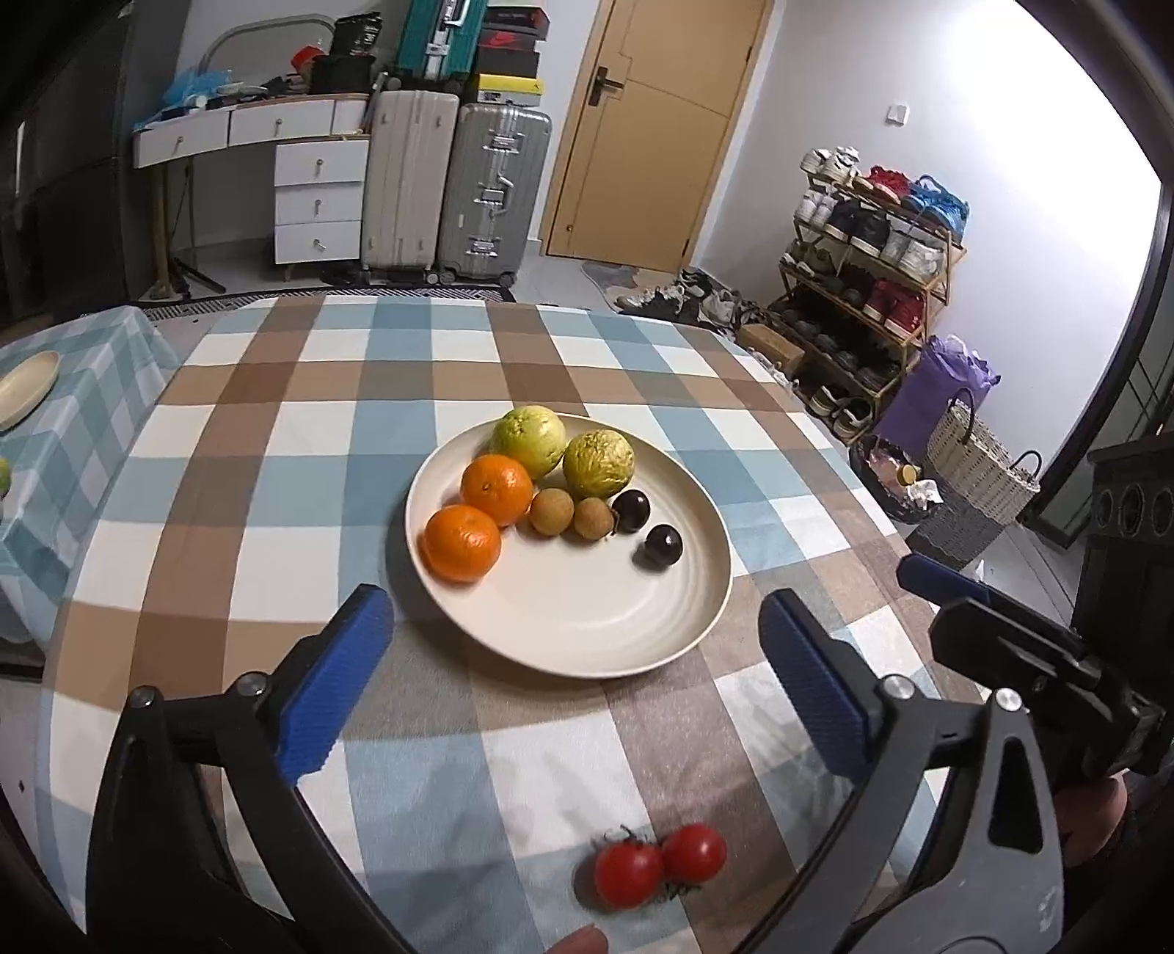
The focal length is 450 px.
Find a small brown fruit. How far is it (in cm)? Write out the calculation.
Location: (552, 511)
Endpoints: (551, 488), (551, 536)
Size in the image = 536 - 488 = 48 px
Actual size ≈ 3.3 cm
Depth = focal length · actual size / size in the image = 450 · 3.3 / 48 = 30.9 cm
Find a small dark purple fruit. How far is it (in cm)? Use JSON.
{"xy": [633, 508], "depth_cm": 32.8}
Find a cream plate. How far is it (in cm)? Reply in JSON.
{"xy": [564, 604], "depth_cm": 27.9}
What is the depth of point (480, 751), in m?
0.198
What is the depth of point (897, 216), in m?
1.260
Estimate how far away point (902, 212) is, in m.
1.208
